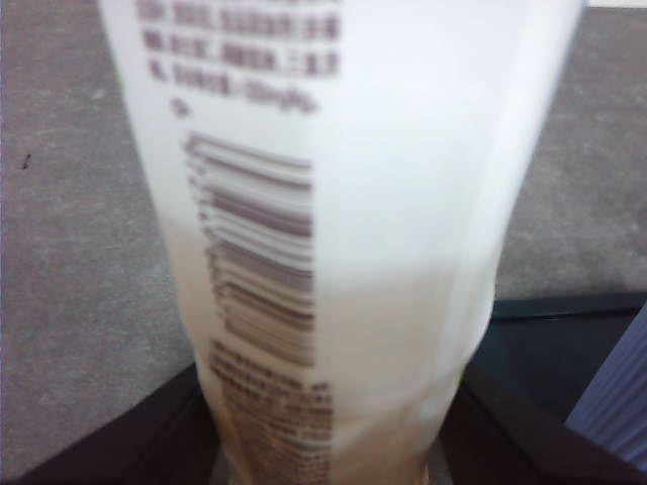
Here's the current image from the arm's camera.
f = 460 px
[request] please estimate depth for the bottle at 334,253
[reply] Maybe 5.3 centimeters.
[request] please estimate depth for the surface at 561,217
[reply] Maybe 28.2 centimeters.
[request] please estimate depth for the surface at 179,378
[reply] Maybe 10.1 centimeters.
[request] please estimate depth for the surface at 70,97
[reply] Maybe 32.9 centimeters.
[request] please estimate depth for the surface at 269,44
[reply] Maybe 4.0 centimeters.
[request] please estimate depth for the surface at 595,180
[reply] Maybe 31.2 centimeters.
